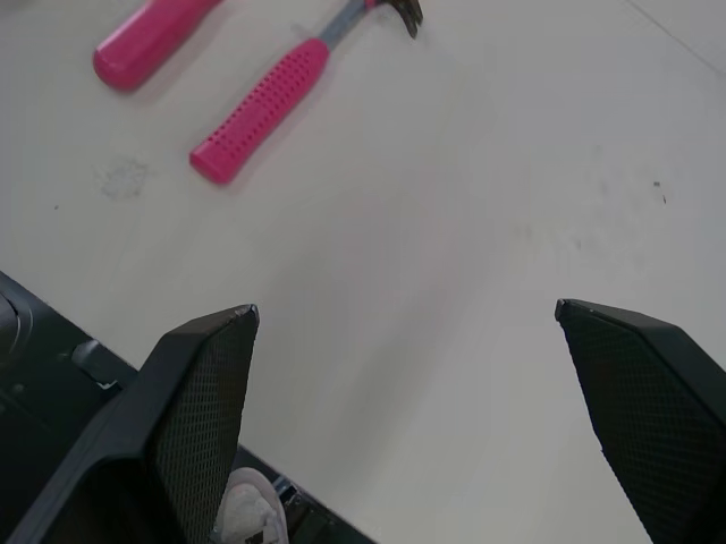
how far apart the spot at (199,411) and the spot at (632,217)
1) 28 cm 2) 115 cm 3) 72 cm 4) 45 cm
1
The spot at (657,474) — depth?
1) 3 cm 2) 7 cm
2
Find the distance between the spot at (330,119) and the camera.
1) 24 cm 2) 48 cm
1
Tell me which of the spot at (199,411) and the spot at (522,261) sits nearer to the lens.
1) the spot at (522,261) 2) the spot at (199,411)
2
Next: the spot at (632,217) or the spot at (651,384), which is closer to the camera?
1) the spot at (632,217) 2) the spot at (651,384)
2
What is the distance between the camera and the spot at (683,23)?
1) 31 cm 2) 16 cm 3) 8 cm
1
